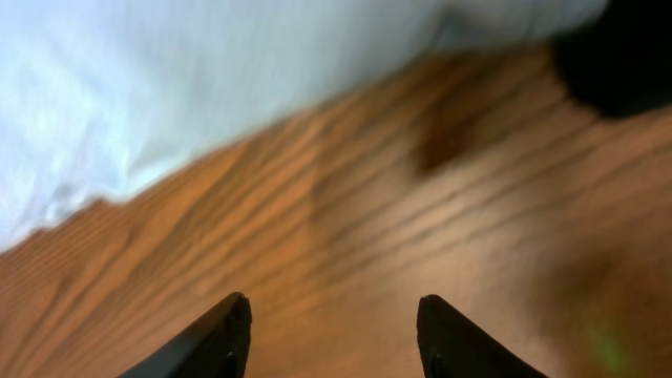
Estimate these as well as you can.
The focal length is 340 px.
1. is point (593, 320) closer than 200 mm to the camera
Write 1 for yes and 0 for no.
1
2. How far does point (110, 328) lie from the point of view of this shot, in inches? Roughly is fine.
8 in.
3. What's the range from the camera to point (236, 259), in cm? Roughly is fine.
16 cm.
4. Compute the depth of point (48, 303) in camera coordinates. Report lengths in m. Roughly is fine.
0.21 m.
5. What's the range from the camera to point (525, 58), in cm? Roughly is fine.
10 cm.
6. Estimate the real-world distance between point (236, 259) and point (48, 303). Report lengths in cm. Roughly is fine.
15 cm.
